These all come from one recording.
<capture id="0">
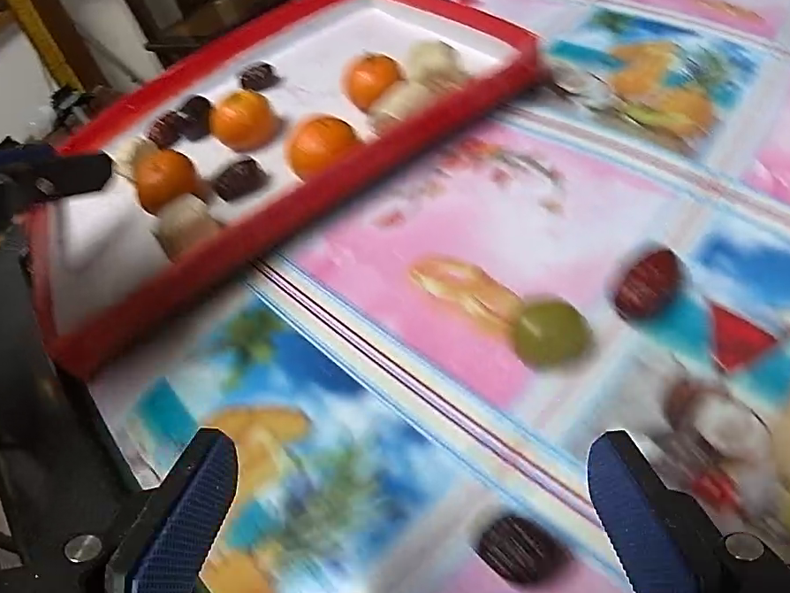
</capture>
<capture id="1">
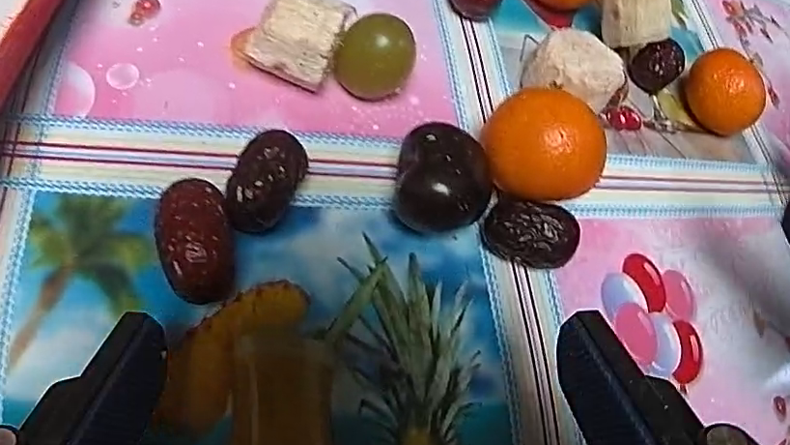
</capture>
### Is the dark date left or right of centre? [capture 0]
Right.

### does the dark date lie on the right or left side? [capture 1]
Left.

